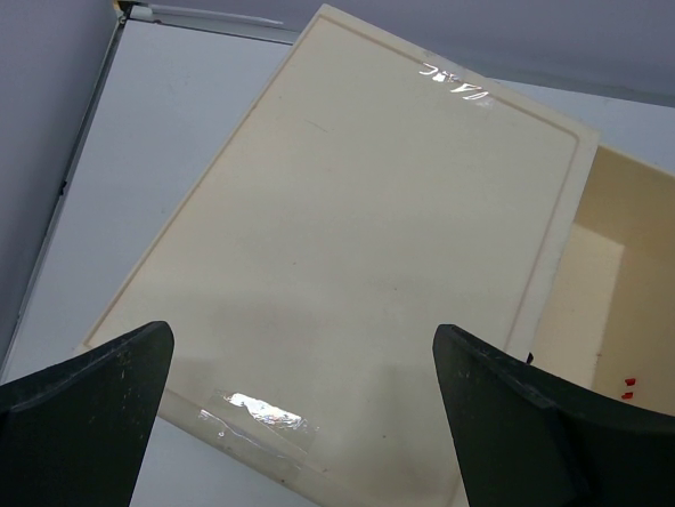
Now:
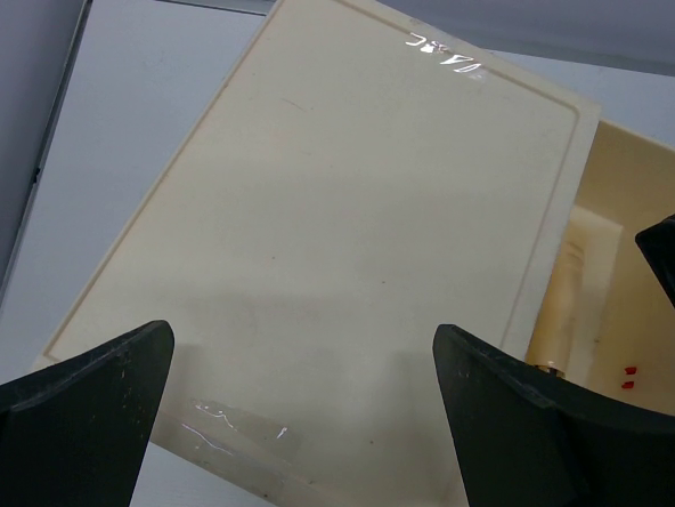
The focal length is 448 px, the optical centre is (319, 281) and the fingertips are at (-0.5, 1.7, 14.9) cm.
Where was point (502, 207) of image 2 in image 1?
[506, 225]
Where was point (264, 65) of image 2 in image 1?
[290, 89]
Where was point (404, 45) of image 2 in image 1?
[417, 74]
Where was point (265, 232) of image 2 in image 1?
[286, 243]
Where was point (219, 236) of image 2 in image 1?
[244, 246]
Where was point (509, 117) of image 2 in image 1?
[513, 141]
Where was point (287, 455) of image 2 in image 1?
[304, 444]
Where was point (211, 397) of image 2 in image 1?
[234, 389]
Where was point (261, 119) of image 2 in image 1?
[286, 138]
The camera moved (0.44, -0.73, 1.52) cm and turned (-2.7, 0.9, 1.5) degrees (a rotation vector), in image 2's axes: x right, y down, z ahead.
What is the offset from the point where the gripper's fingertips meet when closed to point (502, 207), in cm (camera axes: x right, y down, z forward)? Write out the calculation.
Same point in image 1: (506, 225)
Lens distortion: small
With the camera's turn undone = (506, 225) rotated by (2.7, -0.9, -1.5) degrees = (497, 199)
Parallax in y = 199 - 207 = -8 px, too small to triangulate
Estimated depth ~ 19.6 cm
Right of the camera = (x - centre x) * depth / focal length = (502 - 319) * 19.6 / 448 = 8.0 cm
Down from the camera = (y - centre y) * depth / focal length = (207 - 281) * 19.6 / 448 = -3.2 cm
From the fingertips = (right, down, depth) - fingertips = (8.0, -3.2, 19.6) - (-0.5, 1.7, 14.9) = (8.5, -4.9, 4.7) cm
Between the fingers? no
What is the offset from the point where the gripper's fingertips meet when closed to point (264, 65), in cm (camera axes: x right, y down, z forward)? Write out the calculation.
Same point in image 1: (290, 89)
Lens distortion: small
With the camera's turn undone = (290, 89) rotated by (2.7, -0.9, -1.5) degrees = (277, 64)
Parallax in x = 277 - 264 = 13 px
Pixels from centre = 277 - 319 = -42 px
Depth = (focal length * move right - pixels from centre * move ahead) / parallax = (448 * 0.44 - (-42) * 1.52) / 13 = (197.12 - (-63.84)) / 13 = 260.96 / 13 = 20.1 cm
Right of the camera = (x - centre x) * depth / focal length = (264 - 319) * 20.1 / 448 = -2.5 cm
Down from the camera = (y - centre y) * depth / focal length = (65 - 281) * 20.1 / 448 = -9.7 cm
From the fingertips = (right, down, depth) - fingertips = (-2.5, -9.7, 20.1) - (-0.5, 1.7, 14.9) = (-2.0, -11.4, 5.2) cm
Between the fingers? no
